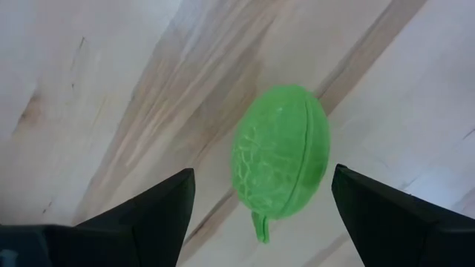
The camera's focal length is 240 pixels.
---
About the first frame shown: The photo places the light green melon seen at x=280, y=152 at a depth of 10.5 cm.
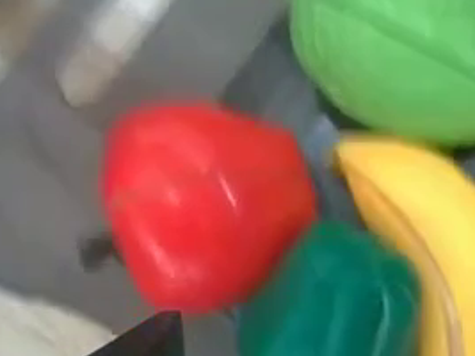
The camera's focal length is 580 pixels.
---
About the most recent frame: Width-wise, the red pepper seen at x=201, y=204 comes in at 5.3 cm.
